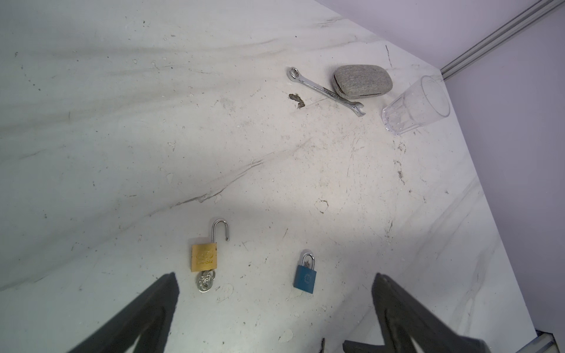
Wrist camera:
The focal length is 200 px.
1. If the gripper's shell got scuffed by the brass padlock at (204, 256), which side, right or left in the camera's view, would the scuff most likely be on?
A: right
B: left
B
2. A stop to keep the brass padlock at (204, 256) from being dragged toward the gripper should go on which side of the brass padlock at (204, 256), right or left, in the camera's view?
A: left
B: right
B
